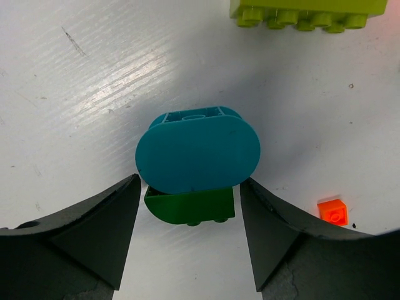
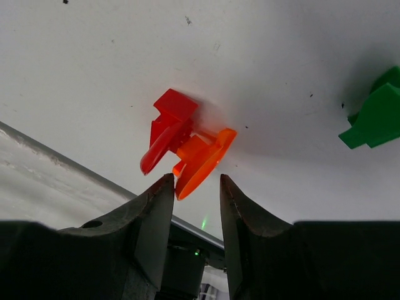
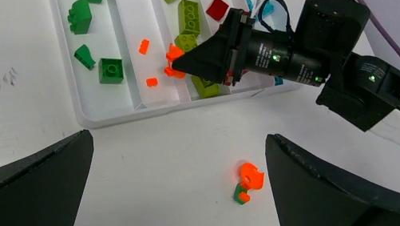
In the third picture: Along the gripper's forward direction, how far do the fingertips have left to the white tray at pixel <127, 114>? 6.9 inches
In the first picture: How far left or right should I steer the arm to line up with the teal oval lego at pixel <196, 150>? right by 0.2 inches
